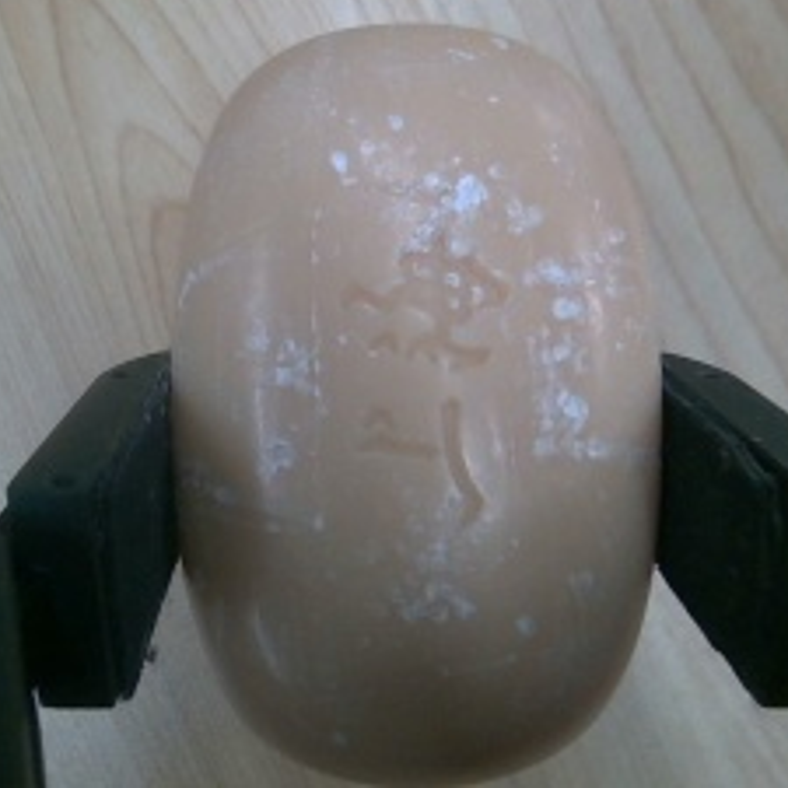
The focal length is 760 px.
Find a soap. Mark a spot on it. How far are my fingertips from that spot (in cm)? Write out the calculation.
Where the fingertips would meet: at (409, 411), depth ≈ 11.2 cm
Soap: at (415, 341), depth ≈ 7.6 cm
Ahead = object depth - fingertip depth = 7.6 - 11.2 = -3.6 cm
Right of the fingertips ≈ -0.2 cm
Down from the fingertips ≈ -0.9 cm
Total distance = √(ahead² + right² + down²) = √((-3.6)² + (-0.2)² + (-0.9)²) = 3.7 cm
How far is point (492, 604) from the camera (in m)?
0.08
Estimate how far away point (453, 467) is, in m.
0.08
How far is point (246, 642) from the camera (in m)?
0.08
